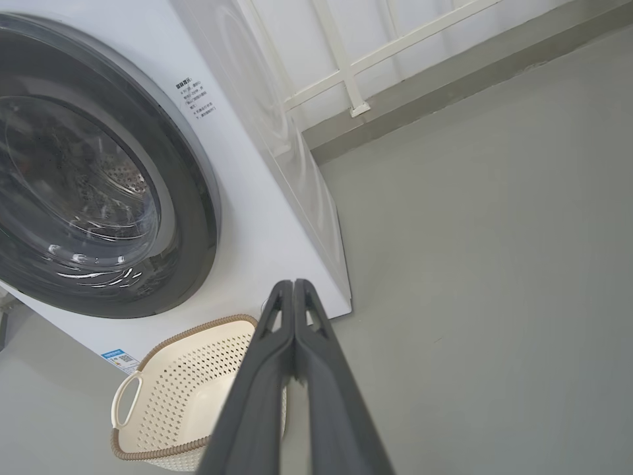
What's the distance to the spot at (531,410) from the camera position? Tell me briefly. Somewhere near 39.5 cm.
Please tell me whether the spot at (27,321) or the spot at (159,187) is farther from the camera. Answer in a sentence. The spot at (27,321) is the farther one.
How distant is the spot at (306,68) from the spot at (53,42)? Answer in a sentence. It comes to 83.4 cm.
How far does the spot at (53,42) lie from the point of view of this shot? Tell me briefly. 28.0 cm from the camera.
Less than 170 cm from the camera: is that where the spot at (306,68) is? Yes.
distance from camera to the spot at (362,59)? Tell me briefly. Roughly 101.2 cm.
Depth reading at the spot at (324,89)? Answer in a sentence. The spot at (324,89) sits about 104.4 cm away.
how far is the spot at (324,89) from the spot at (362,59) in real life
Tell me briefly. 14.5 cm or so.
